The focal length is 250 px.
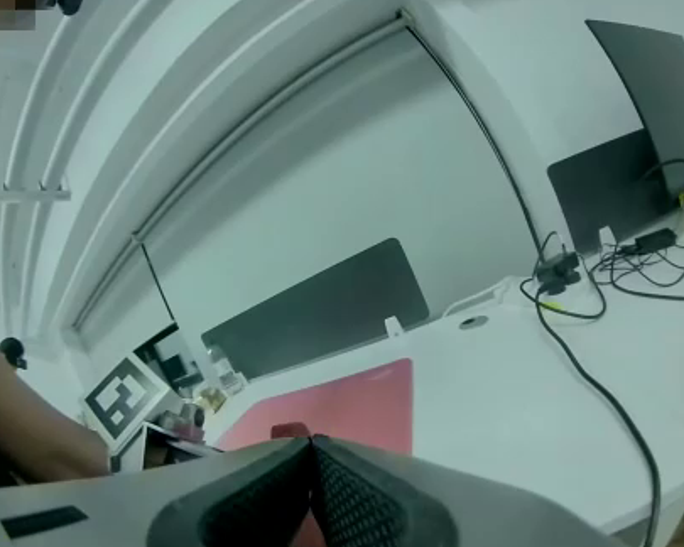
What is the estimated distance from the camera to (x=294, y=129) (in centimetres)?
100.3

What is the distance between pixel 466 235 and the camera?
2.833 ft

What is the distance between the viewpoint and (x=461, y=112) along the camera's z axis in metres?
0.819

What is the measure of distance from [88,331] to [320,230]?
2600mm

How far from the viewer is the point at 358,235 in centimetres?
96.9

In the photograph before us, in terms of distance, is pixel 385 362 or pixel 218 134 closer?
pixel 385 362

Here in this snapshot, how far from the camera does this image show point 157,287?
52.92 inches

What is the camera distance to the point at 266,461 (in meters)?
0.076

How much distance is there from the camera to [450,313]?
2.219 ft

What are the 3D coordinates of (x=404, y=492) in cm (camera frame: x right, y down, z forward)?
(2.0, 6.2, 5.8)

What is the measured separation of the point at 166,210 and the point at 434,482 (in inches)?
64.01

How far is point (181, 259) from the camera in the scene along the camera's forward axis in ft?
4.132

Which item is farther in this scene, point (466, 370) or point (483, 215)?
point (483, 215)

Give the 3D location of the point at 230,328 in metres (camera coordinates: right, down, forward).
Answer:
(-0.396, 0.191, 0.841)

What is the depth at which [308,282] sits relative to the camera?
0.740 metres

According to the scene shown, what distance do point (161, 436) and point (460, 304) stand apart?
65.7cm

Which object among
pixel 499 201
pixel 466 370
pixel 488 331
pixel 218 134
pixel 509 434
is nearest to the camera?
pixel 509 434

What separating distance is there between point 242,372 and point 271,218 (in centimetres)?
64.5

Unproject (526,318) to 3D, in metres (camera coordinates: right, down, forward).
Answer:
(0.354, 0.076, 0.438)

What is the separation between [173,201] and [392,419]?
4.837 ft

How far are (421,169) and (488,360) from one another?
720 millimetres

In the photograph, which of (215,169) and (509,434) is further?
(215,169)

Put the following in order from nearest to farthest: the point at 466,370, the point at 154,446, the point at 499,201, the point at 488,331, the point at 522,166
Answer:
the point at 154,446 → the point at 466,370 → the point at 488,331 → the point at 522,166 → the point at 499,201
